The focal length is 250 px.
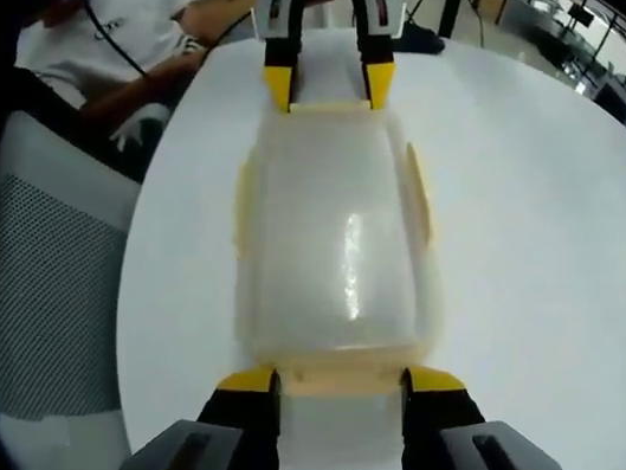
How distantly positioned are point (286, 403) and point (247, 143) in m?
0.180

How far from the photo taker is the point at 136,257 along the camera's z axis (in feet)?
0.517

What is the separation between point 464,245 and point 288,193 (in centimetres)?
11.8

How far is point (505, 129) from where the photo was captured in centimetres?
17.6

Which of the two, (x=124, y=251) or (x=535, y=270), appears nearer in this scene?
(x=535, y=270)

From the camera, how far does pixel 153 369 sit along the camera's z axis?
125mm

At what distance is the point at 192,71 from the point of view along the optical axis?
0.416 metres

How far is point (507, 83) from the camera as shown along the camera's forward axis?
0.213 metres

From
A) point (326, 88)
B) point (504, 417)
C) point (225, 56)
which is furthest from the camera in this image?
point (225, 56)

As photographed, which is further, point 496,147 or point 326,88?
point 326,88

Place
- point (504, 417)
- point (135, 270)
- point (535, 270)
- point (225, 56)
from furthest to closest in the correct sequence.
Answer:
point (225, 56) → point (135, 270) → point (535, 270) → point (504, 417)

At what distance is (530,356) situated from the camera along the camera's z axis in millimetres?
102

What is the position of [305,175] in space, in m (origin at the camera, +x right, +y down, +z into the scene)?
(-0.005, -0.040, 0.165)

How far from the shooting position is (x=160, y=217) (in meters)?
0.168

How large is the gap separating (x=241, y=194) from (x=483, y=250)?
165 mm

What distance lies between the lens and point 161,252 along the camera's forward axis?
0.513ft

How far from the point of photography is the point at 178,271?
0.490 feet

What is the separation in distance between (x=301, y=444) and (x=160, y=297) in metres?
0.127

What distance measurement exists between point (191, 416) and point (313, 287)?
116mm

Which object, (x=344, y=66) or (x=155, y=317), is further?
(x=344, y=66)

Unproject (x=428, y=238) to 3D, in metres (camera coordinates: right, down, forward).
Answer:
(0.070, 0.002, 0.141)

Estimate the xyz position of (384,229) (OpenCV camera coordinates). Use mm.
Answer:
(42, -4, 146)

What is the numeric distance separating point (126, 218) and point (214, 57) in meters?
0.250
